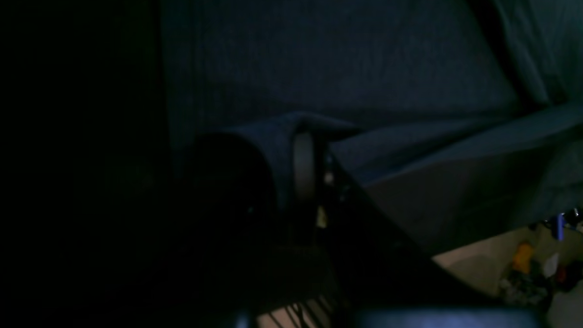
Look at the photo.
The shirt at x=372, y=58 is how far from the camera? About 18.5cm.
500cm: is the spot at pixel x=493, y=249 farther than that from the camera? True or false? False.
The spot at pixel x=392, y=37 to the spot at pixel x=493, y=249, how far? About 260.9cm.
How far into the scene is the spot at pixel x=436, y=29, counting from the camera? About 20.8cm.
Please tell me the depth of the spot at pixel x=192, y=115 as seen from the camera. About 14.2cm.
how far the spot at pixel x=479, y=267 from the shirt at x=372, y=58 About 253.3cm.
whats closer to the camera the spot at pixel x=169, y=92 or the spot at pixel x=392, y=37 The spot at pixel x=169, y=92.
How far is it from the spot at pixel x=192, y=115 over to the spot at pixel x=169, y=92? About 1.5cm.
